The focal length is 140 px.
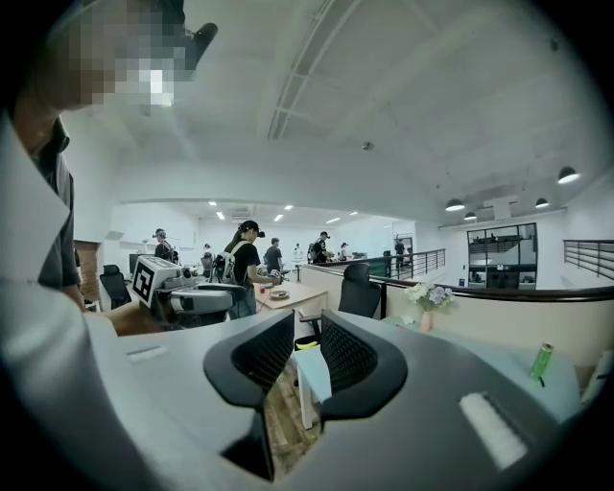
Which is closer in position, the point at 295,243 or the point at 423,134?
the point at 423,134

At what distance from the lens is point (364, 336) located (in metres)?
0.07

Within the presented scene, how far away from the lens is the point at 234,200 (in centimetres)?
222.9

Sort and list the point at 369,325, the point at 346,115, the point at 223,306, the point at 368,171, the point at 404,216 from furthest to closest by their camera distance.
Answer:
the point at 404,216, the point at 368,171, the point at 346,115, the point at 223,306, the point at 369,325

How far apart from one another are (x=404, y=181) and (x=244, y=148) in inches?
169.94

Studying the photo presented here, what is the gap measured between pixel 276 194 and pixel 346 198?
151.6 cm

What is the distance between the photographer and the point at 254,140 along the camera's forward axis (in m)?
2.27

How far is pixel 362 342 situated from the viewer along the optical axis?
6.3 cm

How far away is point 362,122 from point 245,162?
7.236ft

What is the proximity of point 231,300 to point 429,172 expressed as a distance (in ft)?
15.88

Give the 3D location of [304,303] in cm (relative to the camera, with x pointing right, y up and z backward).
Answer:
(-3.0, -71.8, -151.7)

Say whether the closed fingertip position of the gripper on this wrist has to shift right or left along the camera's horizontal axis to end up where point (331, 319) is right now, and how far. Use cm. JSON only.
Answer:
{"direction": "right", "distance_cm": 2.3}

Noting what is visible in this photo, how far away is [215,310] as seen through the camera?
6.67 inches

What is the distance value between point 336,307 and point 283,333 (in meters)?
1.72

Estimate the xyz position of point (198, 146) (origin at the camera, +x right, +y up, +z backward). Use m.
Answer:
(-1.892, 1.609, -1.879)

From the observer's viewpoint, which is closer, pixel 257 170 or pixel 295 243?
pixel 257 170

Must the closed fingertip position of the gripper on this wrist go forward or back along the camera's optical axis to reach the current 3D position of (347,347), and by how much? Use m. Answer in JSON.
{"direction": "back", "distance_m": 0.035}

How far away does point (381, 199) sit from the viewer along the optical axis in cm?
339.5

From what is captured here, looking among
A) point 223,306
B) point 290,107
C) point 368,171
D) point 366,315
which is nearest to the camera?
point 223,306

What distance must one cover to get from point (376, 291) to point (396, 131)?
9.773 feet

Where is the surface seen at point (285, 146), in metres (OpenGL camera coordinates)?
(-0.424, 1.796, -2.491)

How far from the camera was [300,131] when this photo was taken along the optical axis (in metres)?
2.39

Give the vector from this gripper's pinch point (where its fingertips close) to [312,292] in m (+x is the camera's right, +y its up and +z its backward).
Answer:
(0.069, -0.630, -1.644)

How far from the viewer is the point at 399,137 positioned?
7.430 ft

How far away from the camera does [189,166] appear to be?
6.060 feet

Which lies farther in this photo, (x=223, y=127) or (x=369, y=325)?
(x=223, y=127)

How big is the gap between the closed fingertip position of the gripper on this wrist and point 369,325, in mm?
55
